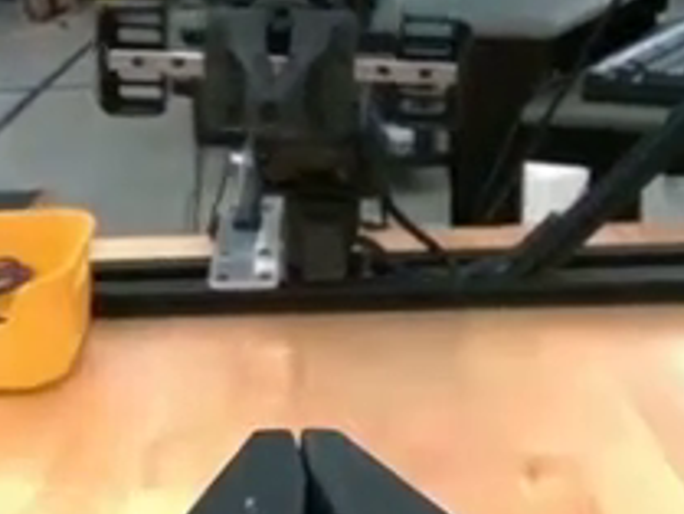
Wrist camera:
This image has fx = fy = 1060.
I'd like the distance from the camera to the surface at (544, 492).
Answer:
Seen from the camera, the surface at (544, 492) lies at a depth of 21.5 inches.
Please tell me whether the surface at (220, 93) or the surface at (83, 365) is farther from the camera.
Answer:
Of the surface at (220, 93) and the surface at (83, 365), the one farther from the camera is the surface at (83, 365).
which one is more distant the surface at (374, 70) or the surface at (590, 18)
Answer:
From the camera's viewpoint, the farther of the surface at (374, 70) and the surface at (590, 18) is the surface at (590, 18).
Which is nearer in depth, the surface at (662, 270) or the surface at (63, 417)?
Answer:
When the surface at (662, 270) and the surface at (63, 417) are compared by distance to the camera, the closer is the surface at (63, 417).
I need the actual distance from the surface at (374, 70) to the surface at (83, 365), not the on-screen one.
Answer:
A straight line from the surface at (374, 70) to the surface at (83, 365) would be 11.4 inches long.
